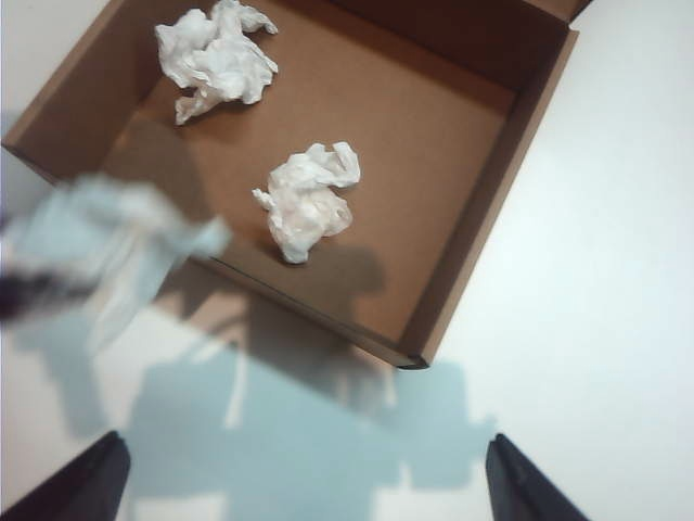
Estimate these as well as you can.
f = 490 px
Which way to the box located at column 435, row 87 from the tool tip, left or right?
right
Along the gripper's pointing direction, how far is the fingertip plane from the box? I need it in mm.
247 millimetres
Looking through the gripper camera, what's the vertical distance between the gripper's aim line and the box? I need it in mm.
14 millimetres up
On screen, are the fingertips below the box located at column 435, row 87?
yes
